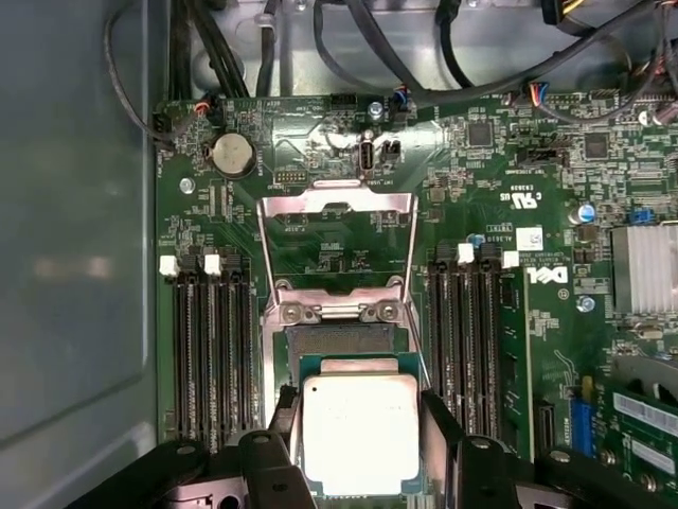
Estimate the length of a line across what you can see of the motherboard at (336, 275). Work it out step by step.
Actual size ≈ 22.3 cm
Edges: (161, 275), (636, 275)
Size in the image = 636 − 161 = 475 px
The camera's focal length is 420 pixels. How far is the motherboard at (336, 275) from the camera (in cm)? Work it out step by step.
Depth = focal length × actual size / size in the image = 420 × 22.3 / 475 = 19.7 cm
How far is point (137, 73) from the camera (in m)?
0.198
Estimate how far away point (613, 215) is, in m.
0.209
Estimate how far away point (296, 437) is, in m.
0.132
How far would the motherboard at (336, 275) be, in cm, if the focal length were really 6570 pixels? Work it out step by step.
Depth = focal length × actual size / size in the image = 6570 × 22.3 / 475 = 308.4 cm
